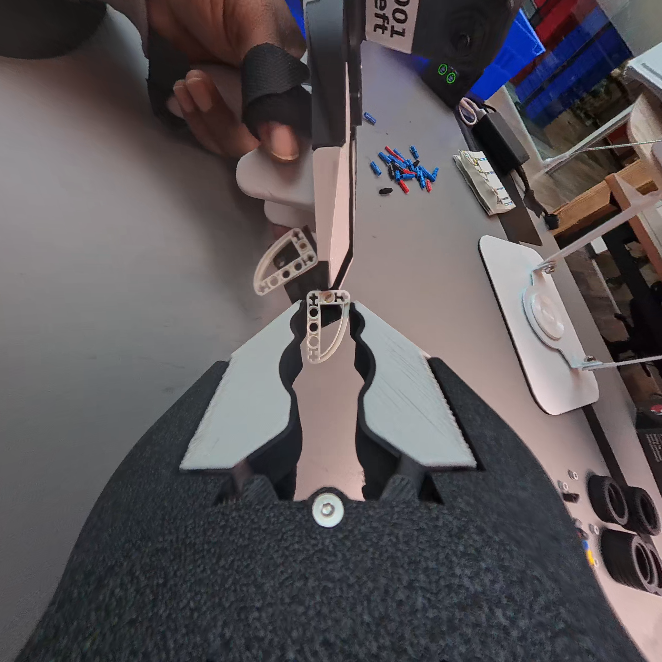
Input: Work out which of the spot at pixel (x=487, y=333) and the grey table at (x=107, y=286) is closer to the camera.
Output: The nearer one is the grey table at (x=107, y=286).
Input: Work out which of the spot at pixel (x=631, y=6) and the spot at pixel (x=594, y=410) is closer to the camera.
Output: The nearer one is the spot at pixel (x=594, y=410).
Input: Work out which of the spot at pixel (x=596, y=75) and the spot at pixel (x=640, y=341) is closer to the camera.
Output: The nearer one is the spot at pixel (x=640, y=341).
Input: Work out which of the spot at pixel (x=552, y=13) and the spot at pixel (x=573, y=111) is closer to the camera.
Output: The nearer one is the spot at pixel (x=552, y=13).
